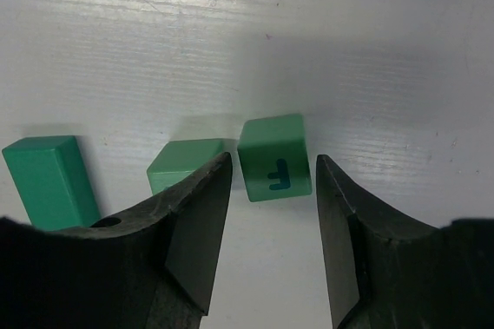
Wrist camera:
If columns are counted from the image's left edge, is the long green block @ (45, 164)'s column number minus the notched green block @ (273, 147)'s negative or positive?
negative

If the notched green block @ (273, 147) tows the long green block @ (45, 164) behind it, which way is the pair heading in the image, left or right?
right

